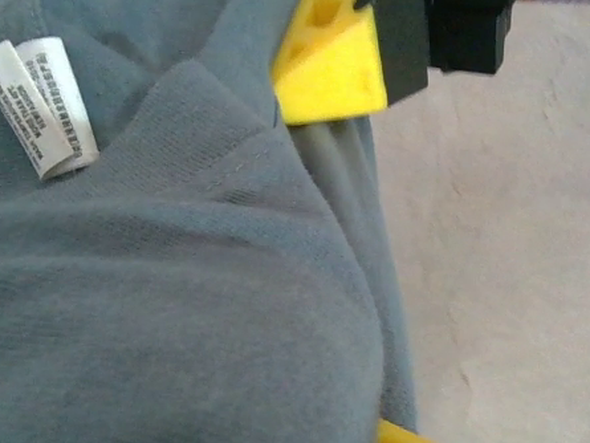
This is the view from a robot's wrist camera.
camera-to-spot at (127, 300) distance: 6.5 centimeters
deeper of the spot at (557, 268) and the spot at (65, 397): the spot at (557, 268)
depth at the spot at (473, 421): 22.6 centimeters
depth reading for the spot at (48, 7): 11.4 centimeters
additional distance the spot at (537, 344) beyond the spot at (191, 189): 16.0 centimeters
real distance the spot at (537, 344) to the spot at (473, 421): 5.5 centimeters
